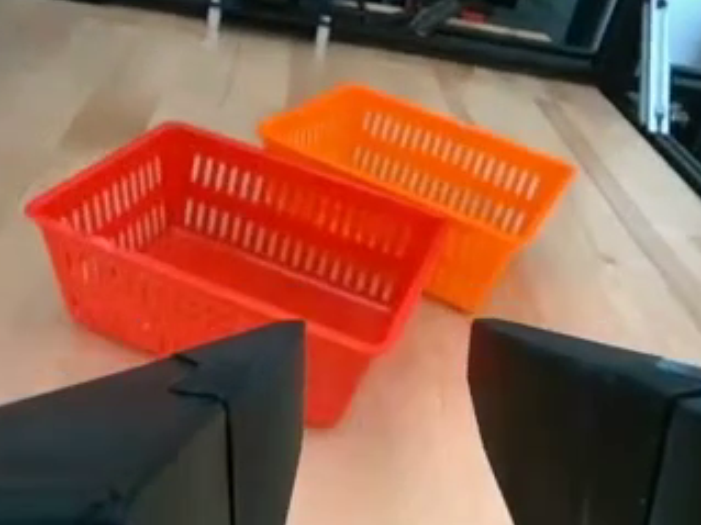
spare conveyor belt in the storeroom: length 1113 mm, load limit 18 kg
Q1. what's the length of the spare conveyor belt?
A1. The spare conveyor belt is 1113 mm long.

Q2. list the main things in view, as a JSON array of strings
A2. ["red basket", "orange basket", "wooden surface", "gripper fingers"]

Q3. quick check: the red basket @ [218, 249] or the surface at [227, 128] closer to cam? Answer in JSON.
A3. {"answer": "red basket @ [218, 249]"}

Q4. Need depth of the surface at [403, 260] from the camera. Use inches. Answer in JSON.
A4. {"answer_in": 14.1}

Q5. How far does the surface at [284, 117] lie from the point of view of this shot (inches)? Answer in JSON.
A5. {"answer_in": 15.8}

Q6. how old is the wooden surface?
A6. I can't tell its age from a photo.

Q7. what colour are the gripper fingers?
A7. The gripper fingers are black.

